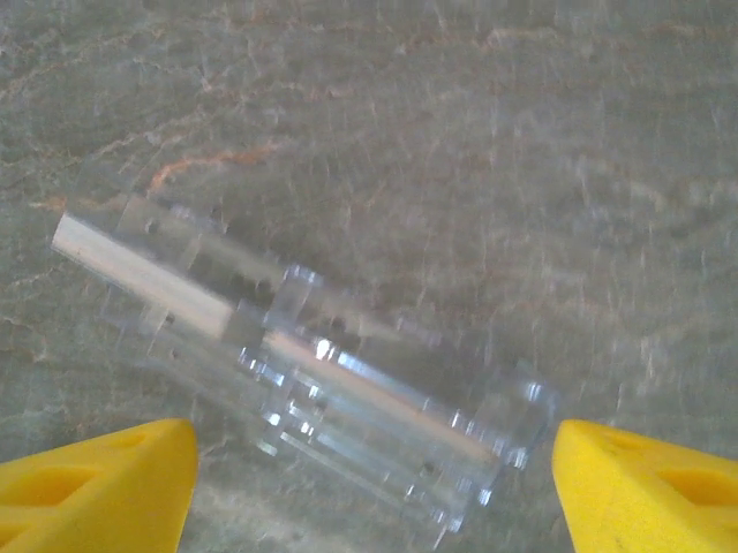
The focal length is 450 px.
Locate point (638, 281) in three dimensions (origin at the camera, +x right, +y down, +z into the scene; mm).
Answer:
(135, 5, 228)

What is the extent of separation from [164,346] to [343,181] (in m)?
0.150

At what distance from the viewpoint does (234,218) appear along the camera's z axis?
273mm

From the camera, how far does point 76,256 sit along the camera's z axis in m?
0.177

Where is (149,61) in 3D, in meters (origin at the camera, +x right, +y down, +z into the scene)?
(-0.146, -0.138, 0.291)

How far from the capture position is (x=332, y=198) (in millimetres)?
261

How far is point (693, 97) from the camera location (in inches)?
8.94

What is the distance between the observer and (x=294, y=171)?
267 millimetres

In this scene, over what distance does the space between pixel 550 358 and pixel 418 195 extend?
11.2cm

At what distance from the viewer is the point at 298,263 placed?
26.4 centimetres

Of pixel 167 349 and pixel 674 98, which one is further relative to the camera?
pixel 167 349

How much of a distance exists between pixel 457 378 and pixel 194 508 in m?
0.176

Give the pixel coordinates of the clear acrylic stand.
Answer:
(346, 380)

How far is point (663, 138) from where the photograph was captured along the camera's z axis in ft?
0.751

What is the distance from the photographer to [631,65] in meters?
0.234

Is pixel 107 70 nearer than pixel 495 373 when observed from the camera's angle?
No

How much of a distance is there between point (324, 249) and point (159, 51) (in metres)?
0.173

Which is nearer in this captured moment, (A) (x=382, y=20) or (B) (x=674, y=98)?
(B) (x=674, y=98)
